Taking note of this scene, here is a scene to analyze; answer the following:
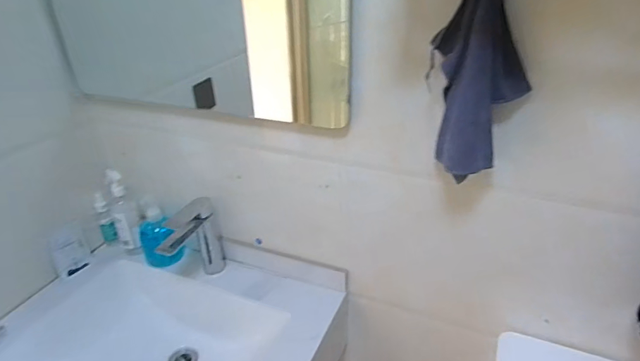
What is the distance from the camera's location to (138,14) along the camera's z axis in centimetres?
107.9

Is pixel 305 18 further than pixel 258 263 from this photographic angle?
Yes

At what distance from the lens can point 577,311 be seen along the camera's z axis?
27.69 inches

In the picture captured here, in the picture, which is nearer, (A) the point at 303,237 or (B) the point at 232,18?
(A) the point at 303,237

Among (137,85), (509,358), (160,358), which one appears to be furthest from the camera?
(137,85)

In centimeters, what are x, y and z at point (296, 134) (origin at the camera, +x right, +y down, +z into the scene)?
(-4.1, -8.1, 76.3)

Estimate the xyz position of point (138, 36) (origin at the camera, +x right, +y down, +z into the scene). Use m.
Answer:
(-0.458, -0.363, 1.086)

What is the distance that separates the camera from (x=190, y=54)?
1.26 m

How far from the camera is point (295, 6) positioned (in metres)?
2.11

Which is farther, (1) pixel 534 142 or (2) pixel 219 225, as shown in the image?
(2) pixel 219 225

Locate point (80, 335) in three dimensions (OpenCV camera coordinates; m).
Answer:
(-0.514, 0.333, 0.925)

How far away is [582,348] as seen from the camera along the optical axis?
713mm

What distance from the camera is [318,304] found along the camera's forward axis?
886mm

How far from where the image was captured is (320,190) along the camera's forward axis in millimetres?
795

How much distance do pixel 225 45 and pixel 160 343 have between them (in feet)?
3.00

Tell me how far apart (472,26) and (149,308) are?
88.7 centimetres

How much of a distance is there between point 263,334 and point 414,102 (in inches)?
22.56

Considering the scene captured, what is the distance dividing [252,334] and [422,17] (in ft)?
2.30

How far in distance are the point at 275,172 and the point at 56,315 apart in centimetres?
55.4

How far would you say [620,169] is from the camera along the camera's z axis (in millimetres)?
580

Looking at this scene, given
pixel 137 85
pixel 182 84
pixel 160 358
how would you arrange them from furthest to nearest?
1. pixel 182 84
2. pixel 137 85
3. pixel 160 358

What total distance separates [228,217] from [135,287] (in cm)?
29.5

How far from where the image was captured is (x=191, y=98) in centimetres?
128.6
